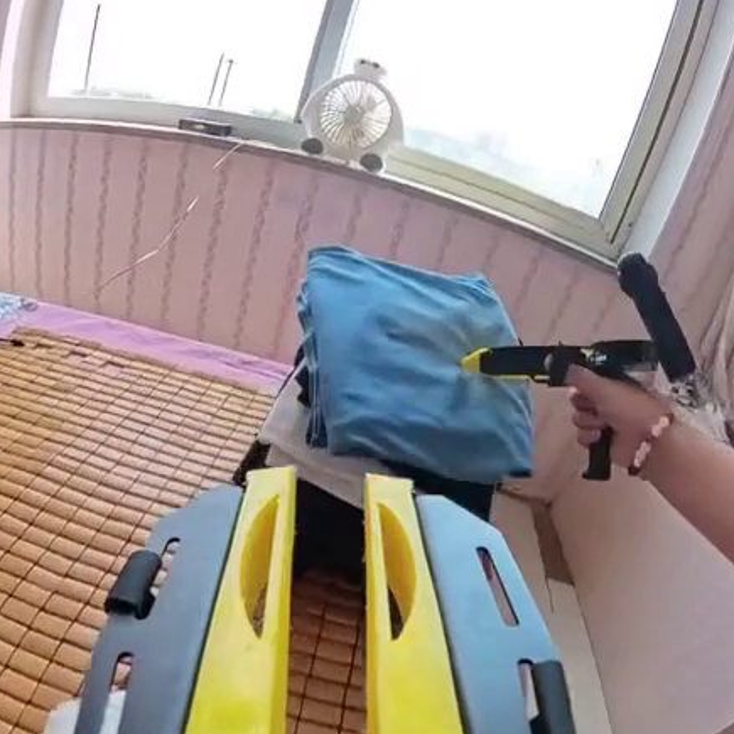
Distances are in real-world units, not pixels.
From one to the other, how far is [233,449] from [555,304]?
1.019 metres

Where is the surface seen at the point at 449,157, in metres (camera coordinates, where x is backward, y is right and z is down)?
(-1.349, 0.242, -0.620)

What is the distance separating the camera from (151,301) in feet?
4.811

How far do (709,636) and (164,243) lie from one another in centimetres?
176.7

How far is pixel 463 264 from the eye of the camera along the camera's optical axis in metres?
1.325

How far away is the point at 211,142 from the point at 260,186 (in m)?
0.197

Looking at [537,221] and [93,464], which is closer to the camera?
[93,464]

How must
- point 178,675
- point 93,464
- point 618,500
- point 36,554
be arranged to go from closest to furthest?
1. point 178,675
2. point 36,554
3. point 93,464
4. point 618,500

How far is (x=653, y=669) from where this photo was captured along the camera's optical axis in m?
0.854

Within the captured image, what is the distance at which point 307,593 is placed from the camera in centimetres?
50.5

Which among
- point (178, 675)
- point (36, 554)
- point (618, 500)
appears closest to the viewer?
point (178, 675)

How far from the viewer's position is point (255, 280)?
1416mm

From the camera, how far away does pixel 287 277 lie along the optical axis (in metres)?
1.402

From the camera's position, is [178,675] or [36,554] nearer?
[178,675]

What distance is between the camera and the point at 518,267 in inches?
51.28

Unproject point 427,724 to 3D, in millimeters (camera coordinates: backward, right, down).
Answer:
(-56, 10, 51)

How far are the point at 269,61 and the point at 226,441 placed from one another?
1.203 m

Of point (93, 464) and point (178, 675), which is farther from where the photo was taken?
point (93, 464)

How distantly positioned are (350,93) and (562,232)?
704 mm

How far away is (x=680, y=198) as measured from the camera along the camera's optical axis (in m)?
1.085

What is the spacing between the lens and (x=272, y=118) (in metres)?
1.330

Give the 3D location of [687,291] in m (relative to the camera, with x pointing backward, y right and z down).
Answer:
(-1.184, 0.896, -0.252)

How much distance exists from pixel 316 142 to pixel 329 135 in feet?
0.136
